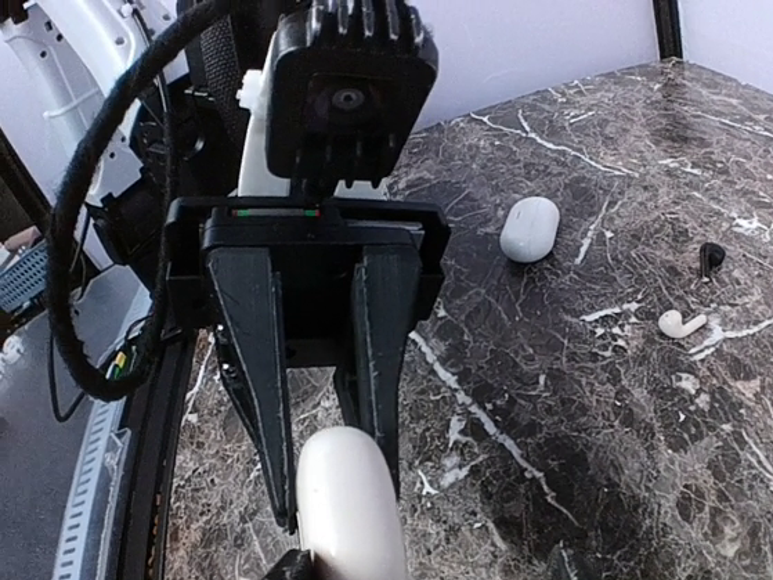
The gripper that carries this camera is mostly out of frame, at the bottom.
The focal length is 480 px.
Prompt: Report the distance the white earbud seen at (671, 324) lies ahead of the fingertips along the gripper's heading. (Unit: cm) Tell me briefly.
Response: Estimated 16.4cm.

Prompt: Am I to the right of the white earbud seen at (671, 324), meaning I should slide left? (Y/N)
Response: N

